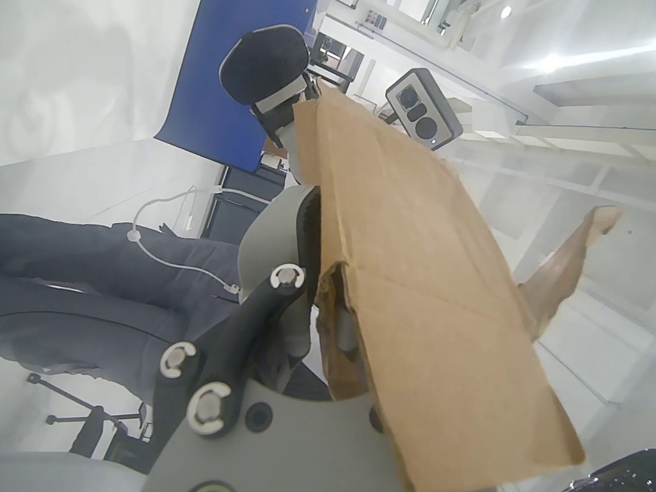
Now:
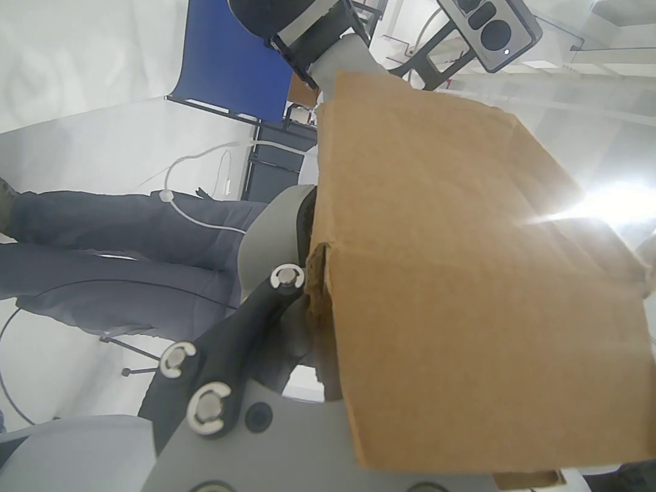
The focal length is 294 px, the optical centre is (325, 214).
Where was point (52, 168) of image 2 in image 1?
[9, 190]
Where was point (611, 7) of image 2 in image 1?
[552, 90]
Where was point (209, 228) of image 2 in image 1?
[168, 266]
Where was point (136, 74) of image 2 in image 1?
[127, 119]
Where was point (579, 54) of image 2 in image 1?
[524, 128]
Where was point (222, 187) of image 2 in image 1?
[184, 222]
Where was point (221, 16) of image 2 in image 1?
[210, 75]
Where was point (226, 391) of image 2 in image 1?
on the gripper
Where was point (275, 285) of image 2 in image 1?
on the gripper
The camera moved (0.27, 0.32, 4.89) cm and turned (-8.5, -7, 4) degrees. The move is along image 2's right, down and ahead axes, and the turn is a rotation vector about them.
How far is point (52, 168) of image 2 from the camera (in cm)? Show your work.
In image 1: (9, 190)
Lens distortion: too large to triangulate
Depth by eye ≈ 107.1 cm
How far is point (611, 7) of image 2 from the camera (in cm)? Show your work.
In image 1: (552, 90)
Lens distortion: too large to triangulate
Depth by eye ≈ 380.3 cm
